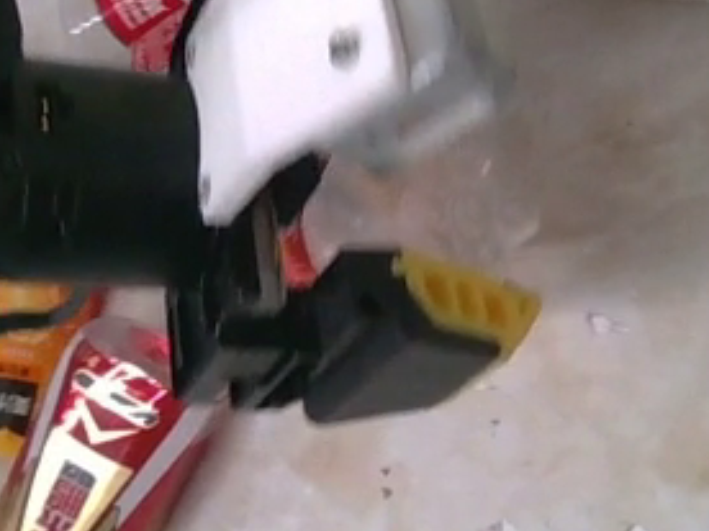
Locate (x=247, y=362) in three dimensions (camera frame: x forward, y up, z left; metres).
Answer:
(0.245, -0.023, 0.026)

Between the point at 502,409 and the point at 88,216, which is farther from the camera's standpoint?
the point at 502,409

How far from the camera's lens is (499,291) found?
0.271 metres

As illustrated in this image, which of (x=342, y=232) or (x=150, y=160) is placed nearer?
(x=150, y=160)

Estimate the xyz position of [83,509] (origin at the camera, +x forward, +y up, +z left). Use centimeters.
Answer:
(40.6, -9.7, 10.9)

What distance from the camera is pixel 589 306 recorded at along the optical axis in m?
0.357

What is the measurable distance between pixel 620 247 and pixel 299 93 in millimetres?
187

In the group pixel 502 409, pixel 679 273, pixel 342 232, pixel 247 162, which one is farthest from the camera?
pixel 342 232

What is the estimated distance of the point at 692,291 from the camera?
336mm

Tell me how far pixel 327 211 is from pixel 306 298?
0.206 metres

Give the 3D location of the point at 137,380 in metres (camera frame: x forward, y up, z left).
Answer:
(0.401, -0.046, 0.086)

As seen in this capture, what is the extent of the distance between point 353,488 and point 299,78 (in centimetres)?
23.1

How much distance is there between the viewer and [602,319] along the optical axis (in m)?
0.353

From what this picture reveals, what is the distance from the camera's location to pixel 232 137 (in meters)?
0.221

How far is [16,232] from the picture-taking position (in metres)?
0.221

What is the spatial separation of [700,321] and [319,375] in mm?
144

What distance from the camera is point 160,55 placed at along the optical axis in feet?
1.533

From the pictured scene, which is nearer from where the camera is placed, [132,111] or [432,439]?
[132,111]

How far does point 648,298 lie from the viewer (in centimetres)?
34.4

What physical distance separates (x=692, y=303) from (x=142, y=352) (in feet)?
0.700

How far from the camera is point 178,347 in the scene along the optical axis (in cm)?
25.8

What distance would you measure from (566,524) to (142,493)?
6.80 inches

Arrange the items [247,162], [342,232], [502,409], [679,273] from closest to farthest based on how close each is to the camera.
[247,162] → [679,273] → [502,409] → [342,232]
